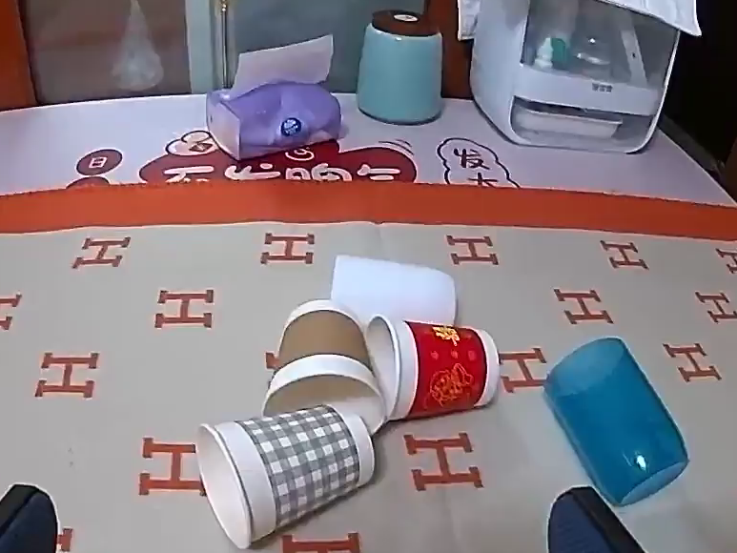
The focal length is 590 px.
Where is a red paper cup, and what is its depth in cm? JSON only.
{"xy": [433, 370], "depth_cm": 35.0}
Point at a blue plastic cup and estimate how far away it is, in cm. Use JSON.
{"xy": [619, 426], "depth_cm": 32.7}
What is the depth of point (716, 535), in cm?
31.0
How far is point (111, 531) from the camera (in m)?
0.33
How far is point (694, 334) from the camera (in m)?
0.45
